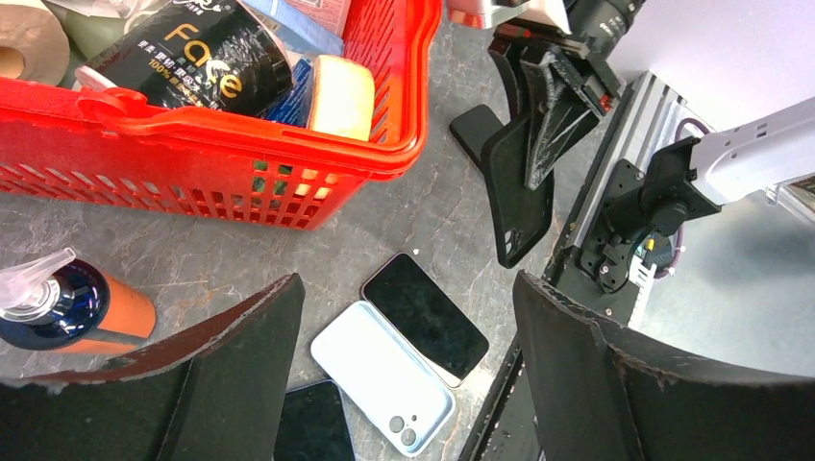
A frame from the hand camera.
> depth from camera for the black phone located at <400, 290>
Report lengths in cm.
44.6 centimetres.
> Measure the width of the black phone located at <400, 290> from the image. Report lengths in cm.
6.5 centimetres.
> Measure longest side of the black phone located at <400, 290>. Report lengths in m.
0.146 metres.
